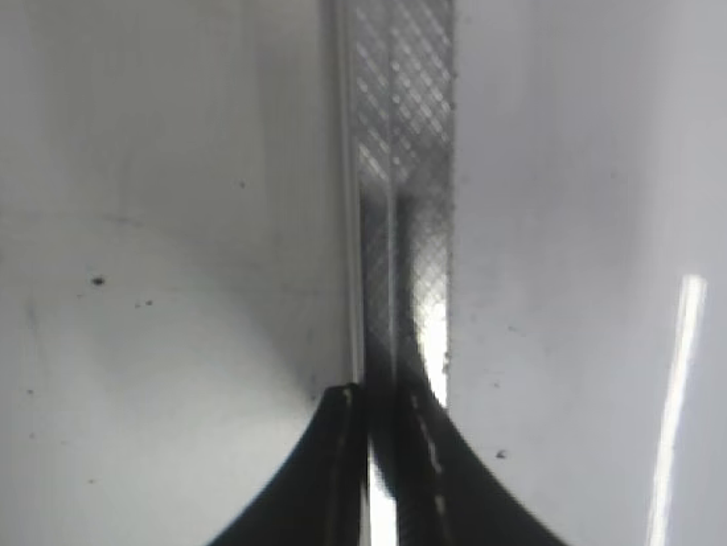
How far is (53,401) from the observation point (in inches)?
4.31

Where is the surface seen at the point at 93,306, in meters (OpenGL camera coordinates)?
(-0.044, -0.005, -0.105)

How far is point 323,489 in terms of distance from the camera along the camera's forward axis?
0.272 feet

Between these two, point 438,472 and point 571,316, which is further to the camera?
point 571,316

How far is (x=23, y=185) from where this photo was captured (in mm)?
97

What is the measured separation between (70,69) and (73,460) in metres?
0.066

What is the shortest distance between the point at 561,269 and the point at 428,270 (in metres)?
0.024

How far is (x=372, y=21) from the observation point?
9.4 centimetres

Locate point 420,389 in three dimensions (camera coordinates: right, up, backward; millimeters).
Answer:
(10, -20, -115)

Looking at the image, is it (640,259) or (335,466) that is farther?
(640,259)

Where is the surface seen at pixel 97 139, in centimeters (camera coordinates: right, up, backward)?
(-4.0, 2.0, -9.6)

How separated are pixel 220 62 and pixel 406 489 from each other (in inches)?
2.70

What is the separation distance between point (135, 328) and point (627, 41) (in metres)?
0.091

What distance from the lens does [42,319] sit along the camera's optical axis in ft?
0.343

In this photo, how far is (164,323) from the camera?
10.8cm

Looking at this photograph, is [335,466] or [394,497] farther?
[394,497]

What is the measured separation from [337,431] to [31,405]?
0.053m

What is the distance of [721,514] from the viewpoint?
14.0cm

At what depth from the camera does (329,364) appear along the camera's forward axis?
0.115 meters

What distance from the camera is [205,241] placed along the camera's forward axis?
0.104 m
